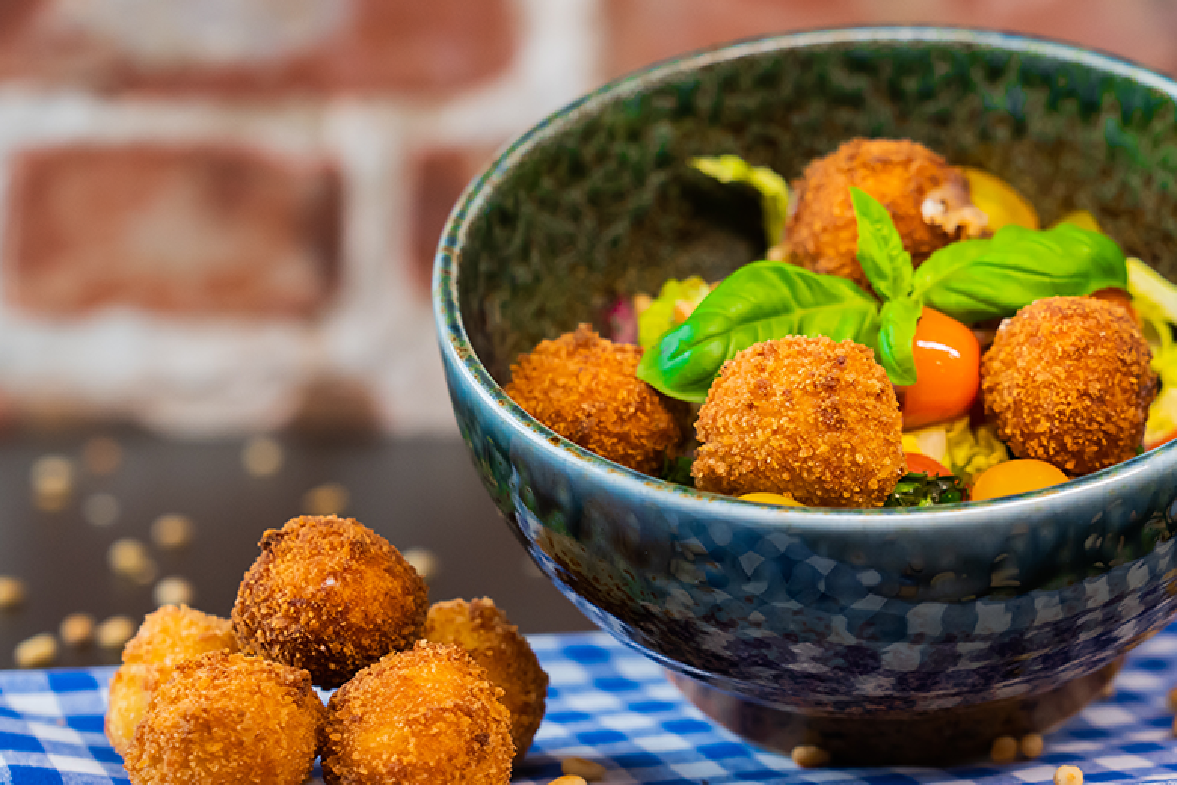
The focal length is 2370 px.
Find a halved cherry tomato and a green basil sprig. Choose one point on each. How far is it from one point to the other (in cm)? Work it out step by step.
Halved cherry tomato: pixel (942, 370), depth ≈ 43.7 cm
Green basil sprig: pixel (897, 289), depth ≈ 44.9 cm
Difference in the image plane ≈ 1.8 cm
Depth difference = 44.9 − 43.7 = 1.2 cm
Straight-line distance = √(difference in the image plane² + depth difference²) = √(1.8² + 1.2²) = 2.2 cm
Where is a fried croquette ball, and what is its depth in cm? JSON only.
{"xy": [800, 424], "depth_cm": 40.5}
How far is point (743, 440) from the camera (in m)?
0.408
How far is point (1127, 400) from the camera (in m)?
0.433
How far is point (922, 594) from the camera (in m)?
0.387
